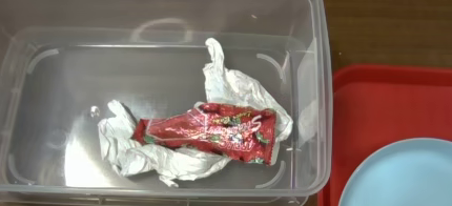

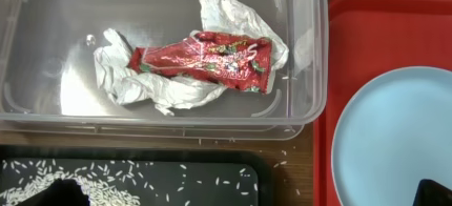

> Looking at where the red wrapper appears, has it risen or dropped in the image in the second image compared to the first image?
Risen.
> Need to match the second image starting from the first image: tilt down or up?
Down.
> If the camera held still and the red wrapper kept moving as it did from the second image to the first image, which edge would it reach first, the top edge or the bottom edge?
The bottom edge.
